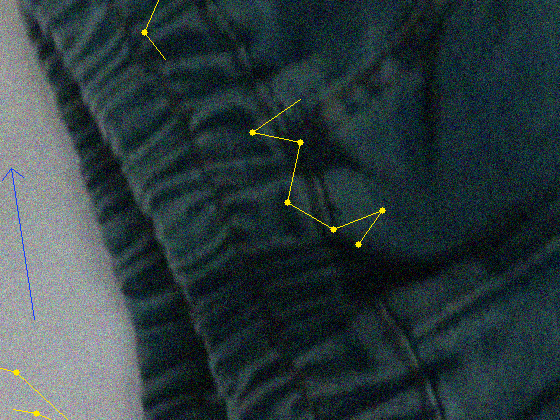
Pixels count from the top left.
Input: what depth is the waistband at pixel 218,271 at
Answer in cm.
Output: 23.6
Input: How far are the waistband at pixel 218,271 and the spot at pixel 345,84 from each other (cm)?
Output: 5.8
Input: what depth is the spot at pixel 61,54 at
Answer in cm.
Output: 24.3
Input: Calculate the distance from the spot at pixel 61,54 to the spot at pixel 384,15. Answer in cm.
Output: 8.4
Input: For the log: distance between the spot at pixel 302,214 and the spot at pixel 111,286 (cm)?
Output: 5.4
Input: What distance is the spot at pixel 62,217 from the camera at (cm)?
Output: 25.0
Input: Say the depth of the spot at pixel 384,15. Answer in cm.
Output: 25.4
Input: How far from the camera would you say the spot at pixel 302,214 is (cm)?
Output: 23.9
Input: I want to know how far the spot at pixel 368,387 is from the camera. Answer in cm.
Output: 22.4
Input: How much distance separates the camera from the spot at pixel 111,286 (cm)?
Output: 24.9
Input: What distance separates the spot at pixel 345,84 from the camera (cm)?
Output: 24.9
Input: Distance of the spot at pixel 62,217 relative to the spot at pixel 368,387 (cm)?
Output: 9.0
